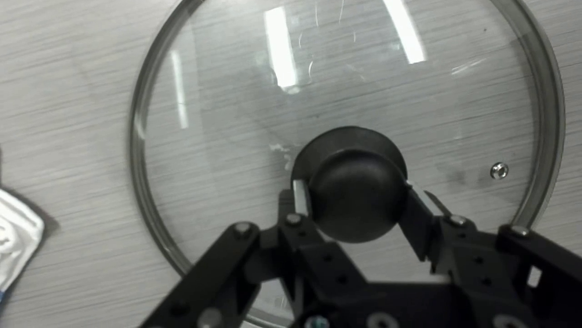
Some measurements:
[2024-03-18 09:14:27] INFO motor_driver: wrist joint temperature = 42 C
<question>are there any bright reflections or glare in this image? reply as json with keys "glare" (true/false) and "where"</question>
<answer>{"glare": true, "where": "bright streaks on the glass, mostly near the top of the image"}</answer>
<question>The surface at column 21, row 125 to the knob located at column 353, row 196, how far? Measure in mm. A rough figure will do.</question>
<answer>203</answer>
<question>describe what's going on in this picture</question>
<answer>a black robotic gripper reaches in from the bottom, with its fingers on either side of the dark knob on a round, clear glass lid. the lid has a metal rim and a small metal vent hole on the right. part of a white object is visible at the left edge.</answer>
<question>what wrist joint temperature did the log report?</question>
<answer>42 c</answer>
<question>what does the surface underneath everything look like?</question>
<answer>it's a light grey surface with fine streaks, a bit like brushed metal or pale wood grain.</answer>
